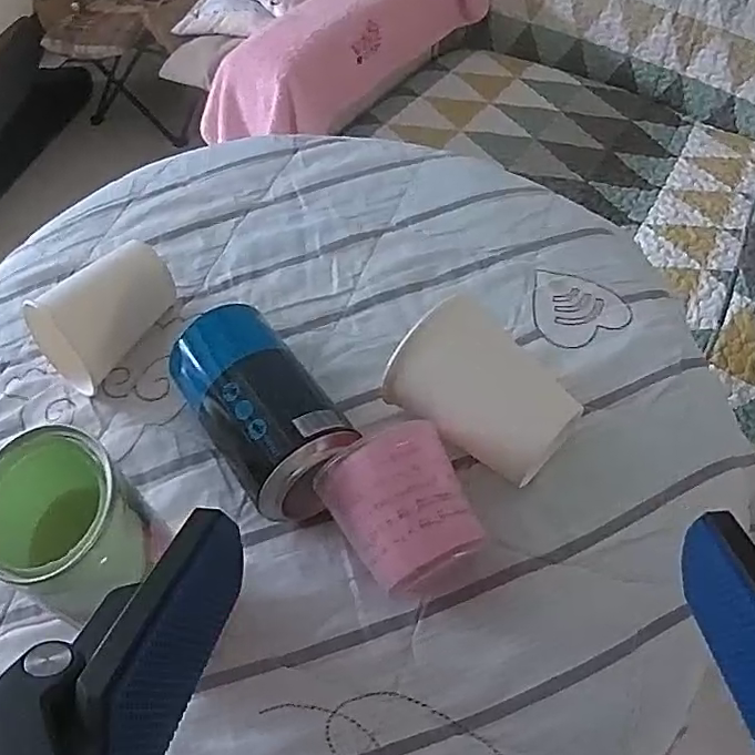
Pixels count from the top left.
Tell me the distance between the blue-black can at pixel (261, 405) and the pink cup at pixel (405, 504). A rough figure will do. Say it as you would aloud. eighty-seven millimetres
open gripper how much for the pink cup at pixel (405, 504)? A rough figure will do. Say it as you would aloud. fifty-eight millimetres
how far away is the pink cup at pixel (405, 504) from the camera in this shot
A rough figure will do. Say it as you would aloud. two hundred ninety-eight millimetres
